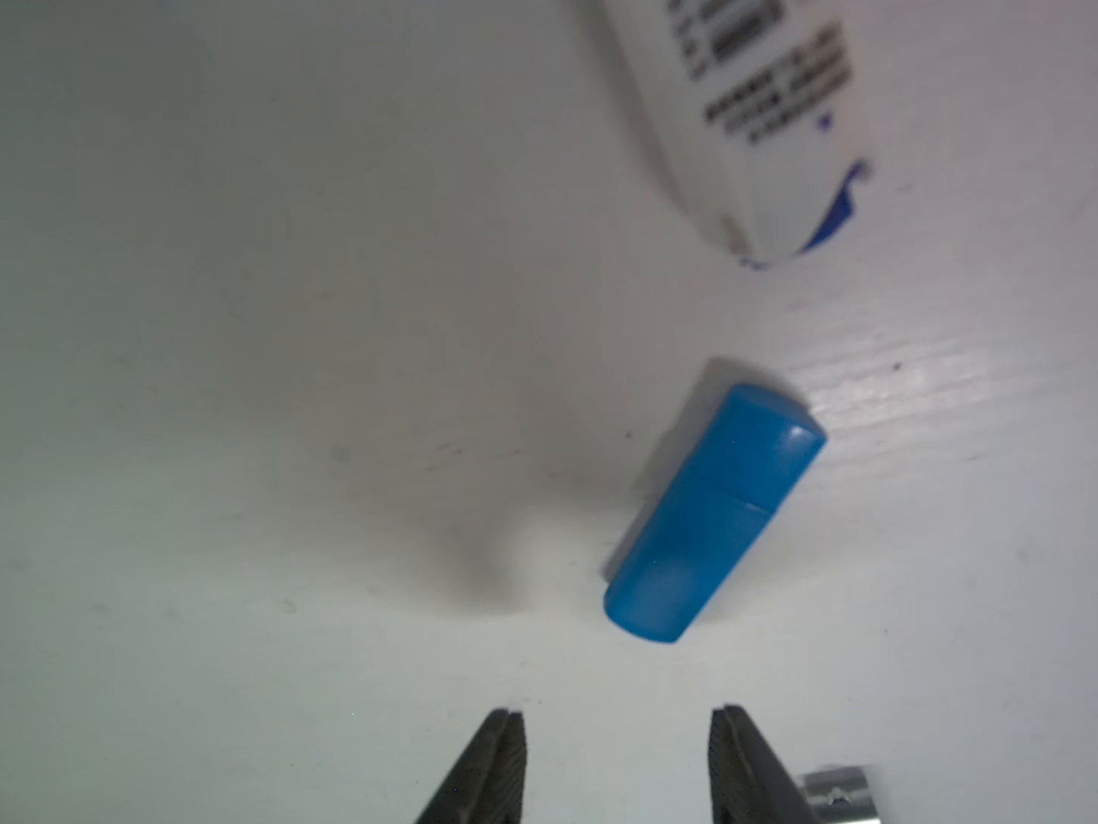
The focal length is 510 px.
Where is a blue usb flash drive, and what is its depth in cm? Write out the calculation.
Position in the image: (715, 513)
Opposite edges: (667, 485), (751, 545)
Apparent span = √((751 − 667)² + (545 − 485)²) = 103 px
Real span ≈ 1.8 cm
Depth = focal length × real span ÷ apparent span = 510 × 1.8 ÷ 103 = 8.9 cm
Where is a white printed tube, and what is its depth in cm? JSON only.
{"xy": [757, 133], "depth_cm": 4.7}
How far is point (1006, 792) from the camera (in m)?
0.128
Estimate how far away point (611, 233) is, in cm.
6.8
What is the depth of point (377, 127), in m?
0.063
